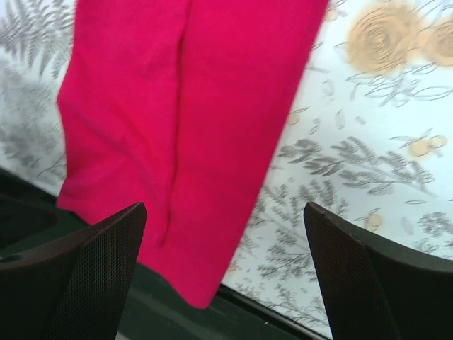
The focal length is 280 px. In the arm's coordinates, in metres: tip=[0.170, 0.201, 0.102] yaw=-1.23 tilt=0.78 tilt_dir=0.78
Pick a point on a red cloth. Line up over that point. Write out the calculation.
Red cloth: at (148, 97)
Where the gripper would land: (267, 178)
Offset right in the image ≈ -0.110 m
Offset up in the image ≈ 0.067 m
Image right, in the arm's axes = (cos(yaw), sin(yaw)) = (cos(-1.23), sin(-1.23)) = (0.334, -0.942)
Image up, in the arm's axes = (-sin(yaw), cos(yaw)) = (0.942, 0.334)
Move = offset right × image right + offset up × image up = -0.110 × (0.334, -0.942) + 0.067 × (0.942, 0.334) = (0.026, 0.126) m
Target = tip + move = (0.170, 0.201) + (0.026, 0.126) = (0.196, 0.327) m
Length of the move = √(0.026² + 0.126²) = 0.129 m
Lined up before moving (within 0.02 m)? 0.129 ≥ 0.02, so no
